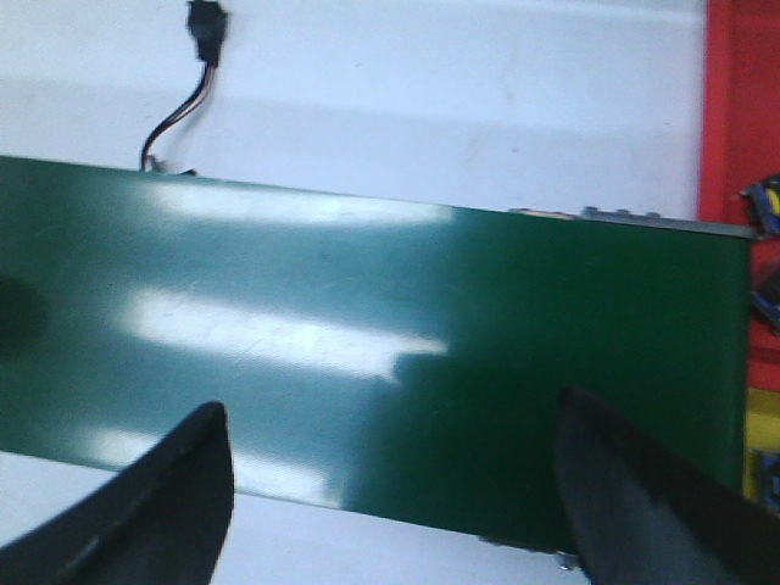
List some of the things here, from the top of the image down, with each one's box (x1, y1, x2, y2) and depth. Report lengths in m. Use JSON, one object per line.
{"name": "black cable connector", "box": [186, 0, 228, 67], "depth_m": 0.374}
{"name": "red plastic bin", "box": [698, 0, 780, 391], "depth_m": 0.348}
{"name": "black electronic part", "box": [139, 0, 228, 172], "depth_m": 0.374}
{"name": "dark green metal panel", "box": [0, 158, 748, 550], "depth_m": 0.278}

